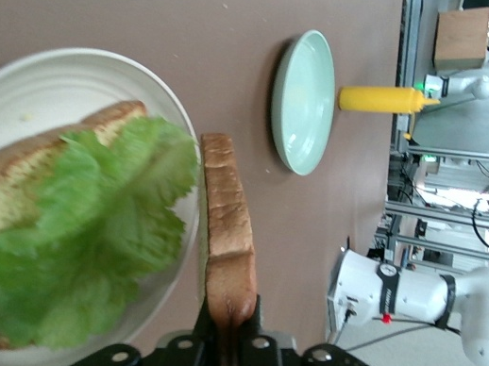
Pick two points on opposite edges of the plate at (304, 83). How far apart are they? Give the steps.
Real span: about 19.7 cm
Edge pixels: (296, 172), (310, 30)
Apparent span = sqrt((310 - 296)^2 + (172 - 30)^2) = 143 px
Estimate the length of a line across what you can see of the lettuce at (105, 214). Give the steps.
Real span: about 16.2 cm
Edge pixels: (5, 334), (177, 128)
Apparent span = sqrt((177 - 5)^2 + (334 - 128)^2) = 268 px
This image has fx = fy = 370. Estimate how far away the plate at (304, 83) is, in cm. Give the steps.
Distance = focal length * real span / apparent span = 370 * 19.7 / 143 = 51.0 cm
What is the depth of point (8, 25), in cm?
19.4
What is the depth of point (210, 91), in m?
0.359
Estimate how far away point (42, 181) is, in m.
0.192
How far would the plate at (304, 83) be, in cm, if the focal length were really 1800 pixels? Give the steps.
Distance = focal length * real span / apparent span = 1800 * 19.7 / 143 = 248.0 cm
